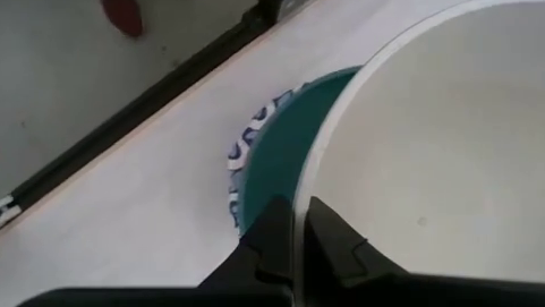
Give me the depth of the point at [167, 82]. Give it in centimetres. 35.2 centimetres.
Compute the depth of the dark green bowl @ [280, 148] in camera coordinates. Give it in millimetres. 216 millimetres.
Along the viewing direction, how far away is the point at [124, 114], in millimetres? 346 millimetres.
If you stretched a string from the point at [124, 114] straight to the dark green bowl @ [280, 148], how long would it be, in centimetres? 20.0 centimetres.
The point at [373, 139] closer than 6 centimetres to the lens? No.
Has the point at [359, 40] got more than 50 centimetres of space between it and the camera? No.
